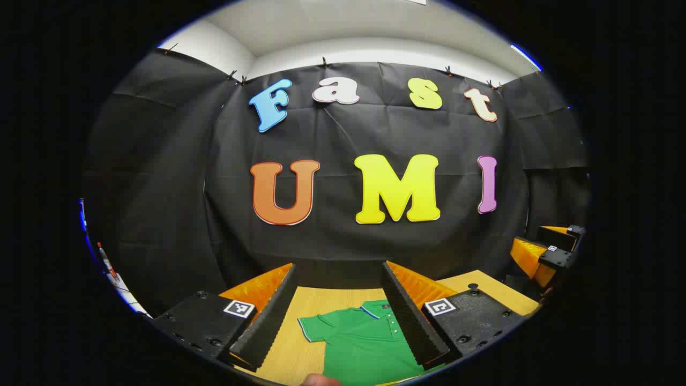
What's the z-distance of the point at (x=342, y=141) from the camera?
The point at (x=342, y=141) sits about 67.9 cm away.
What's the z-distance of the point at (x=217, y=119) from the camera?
The point at (x=217, y=119) sits about 63.8 cm away.
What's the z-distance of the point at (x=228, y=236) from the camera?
The point at (x=228, y=236) sits about 63.5 cm away.
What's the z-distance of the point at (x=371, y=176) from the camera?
The point at (x=371, y=176) sits about 64.4 cm away.
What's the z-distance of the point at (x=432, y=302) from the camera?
The point at (x=432, y=302) sits about 6.5 cm away.
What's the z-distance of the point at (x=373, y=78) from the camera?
The point at (x=373, y=78) sits about 71.9 cm away.
